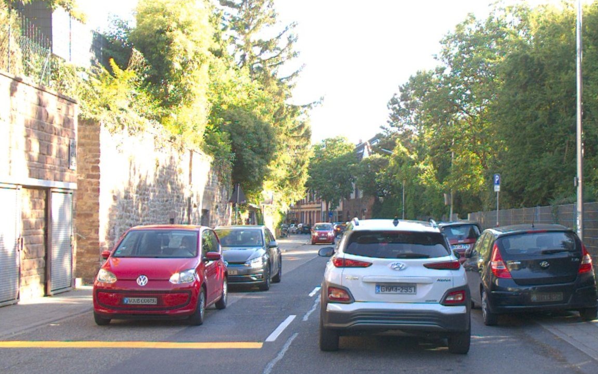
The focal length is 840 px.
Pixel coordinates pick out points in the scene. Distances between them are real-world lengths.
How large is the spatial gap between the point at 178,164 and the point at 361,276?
60.7ft

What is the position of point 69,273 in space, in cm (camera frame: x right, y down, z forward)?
(-478, 173, 1786)

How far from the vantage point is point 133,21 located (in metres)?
26.1

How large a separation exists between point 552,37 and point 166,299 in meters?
20.2

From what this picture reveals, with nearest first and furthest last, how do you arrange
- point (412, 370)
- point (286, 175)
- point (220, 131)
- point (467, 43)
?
point (412, 370) → point (220, 131) → point (467, 43) → point (286, 175)

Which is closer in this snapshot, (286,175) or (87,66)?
(87,66)

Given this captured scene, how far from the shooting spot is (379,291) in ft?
30.2

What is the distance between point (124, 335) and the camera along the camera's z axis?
1137cm

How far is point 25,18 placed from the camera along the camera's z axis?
68.4ft

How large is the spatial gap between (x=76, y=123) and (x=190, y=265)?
23.4ft

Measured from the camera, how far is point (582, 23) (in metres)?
19.5

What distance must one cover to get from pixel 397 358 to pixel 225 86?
3261cm

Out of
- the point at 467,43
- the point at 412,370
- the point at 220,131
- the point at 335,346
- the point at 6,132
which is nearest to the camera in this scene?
the point at 412,370

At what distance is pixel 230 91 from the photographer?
3977 cm

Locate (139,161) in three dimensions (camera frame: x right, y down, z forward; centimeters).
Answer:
(-421, -64, 2265)

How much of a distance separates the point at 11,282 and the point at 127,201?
22.3ft

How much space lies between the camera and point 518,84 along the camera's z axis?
95.0 feet

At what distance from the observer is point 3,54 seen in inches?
716

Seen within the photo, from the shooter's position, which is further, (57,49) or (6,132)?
(57,49)

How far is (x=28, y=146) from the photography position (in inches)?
633

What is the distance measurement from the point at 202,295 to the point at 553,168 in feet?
55.4

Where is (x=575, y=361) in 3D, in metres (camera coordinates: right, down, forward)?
(3.12, 1.87, 9.30)
